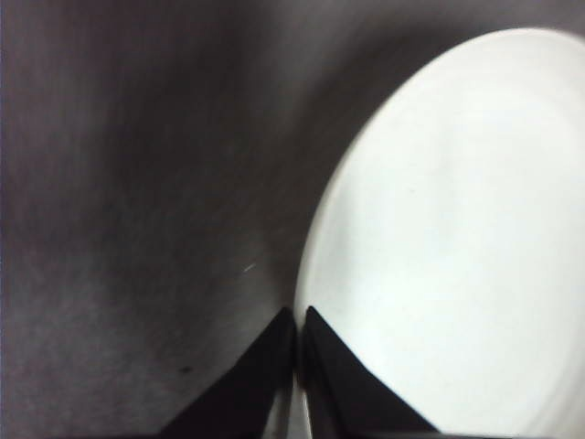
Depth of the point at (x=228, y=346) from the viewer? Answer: 17.7 cm.
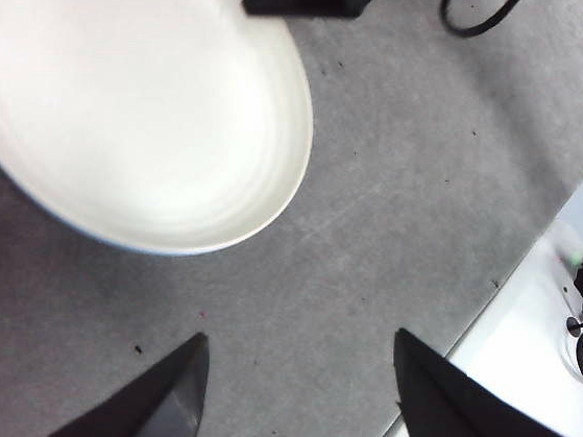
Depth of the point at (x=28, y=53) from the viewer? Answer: 25.6 cm.
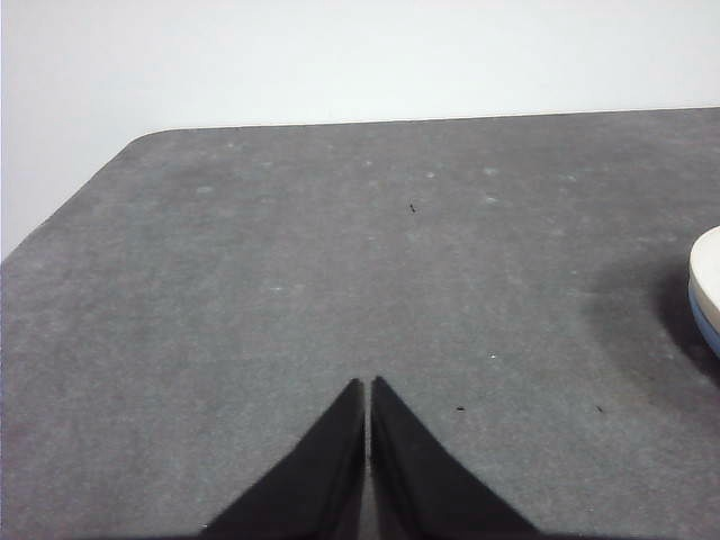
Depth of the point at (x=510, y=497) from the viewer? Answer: 22.8 cm.
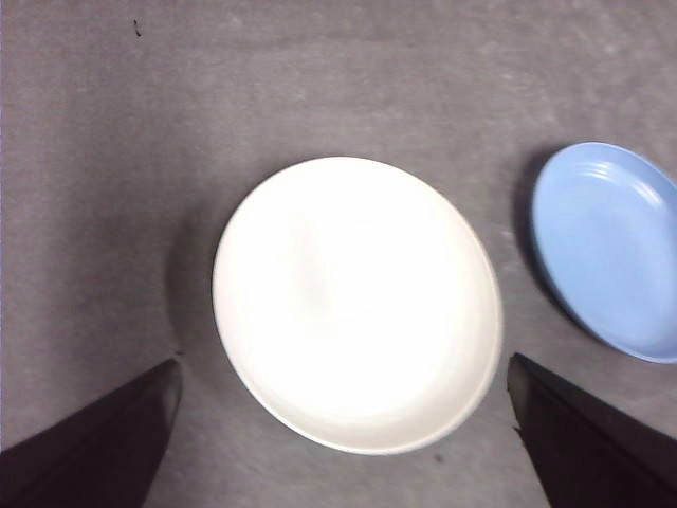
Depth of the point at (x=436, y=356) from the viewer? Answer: 34.1 cm.
